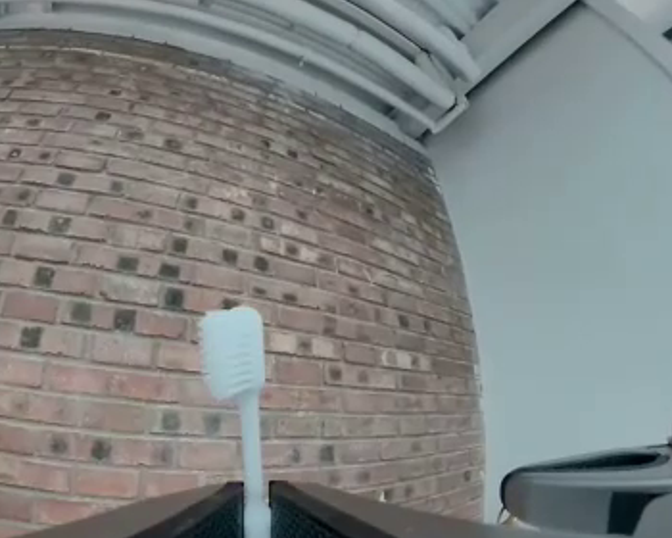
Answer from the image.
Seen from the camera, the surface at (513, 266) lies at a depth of 43 inches.
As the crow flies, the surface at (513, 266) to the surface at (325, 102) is 37 inches.
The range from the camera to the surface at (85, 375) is 13 inches.
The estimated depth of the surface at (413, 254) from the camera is 41 inches.
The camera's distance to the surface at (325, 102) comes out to 47 inches.
